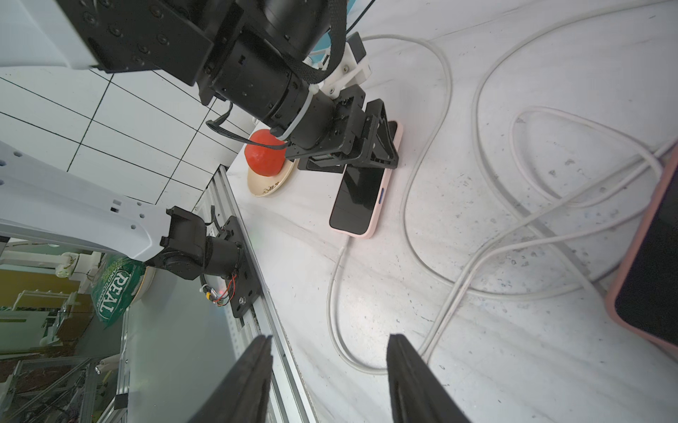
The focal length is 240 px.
Question: Distance the end effector must still advance to draw level with the phone at (357, 201)?
Answer: Approximately 8.8 inches.

Question: How far is it, along the gripper's heading, from the fingertips to the plate at (273, 189)?
Answer: Around 14.1 inches to go.

Question: With a tolerance of 1 inch, is the gripper pointed at the phone at (357, 201)?
Answer: nope

Question: Say whether the arm needs to shift left or right to align with the plate at (273, 189).
Answer: The answer is left.

